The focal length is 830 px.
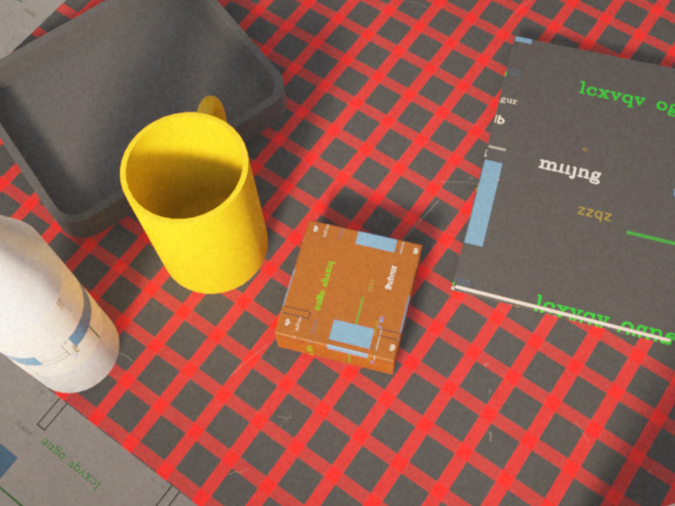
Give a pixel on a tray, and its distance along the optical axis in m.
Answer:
[119,89], 0.637 m

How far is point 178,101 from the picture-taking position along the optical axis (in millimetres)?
631

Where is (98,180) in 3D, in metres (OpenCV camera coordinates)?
(-0.176, -0.053, 0.604)

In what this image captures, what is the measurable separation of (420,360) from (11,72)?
15.05 inches

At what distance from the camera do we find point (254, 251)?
55.0 centimetres

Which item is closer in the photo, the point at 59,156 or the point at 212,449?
the point at 212,449

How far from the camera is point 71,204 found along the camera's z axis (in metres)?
0.597

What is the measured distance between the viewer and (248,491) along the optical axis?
0.512 metres

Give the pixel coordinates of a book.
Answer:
(586,191)

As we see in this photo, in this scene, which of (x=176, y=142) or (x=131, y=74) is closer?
(x=176, y=142)

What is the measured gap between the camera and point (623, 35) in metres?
0.647

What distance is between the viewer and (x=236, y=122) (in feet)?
1.954

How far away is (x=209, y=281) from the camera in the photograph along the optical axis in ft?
1.797

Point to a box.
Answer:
(348, 296)

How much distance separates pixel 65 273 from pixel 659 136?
0.418 metres

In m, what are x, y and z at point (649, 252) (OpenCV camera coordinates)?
(0.210, -0.001, 0.558)

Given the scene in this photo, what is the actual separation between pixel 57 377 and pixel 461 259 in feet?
0.894

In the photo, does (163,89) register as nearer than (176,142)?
No

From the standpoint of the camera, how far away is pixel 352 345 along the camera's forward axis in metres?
0.519

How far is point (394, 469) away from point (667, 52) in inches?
15.11

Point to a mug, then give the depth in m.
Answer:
(192,185), 0.573 m
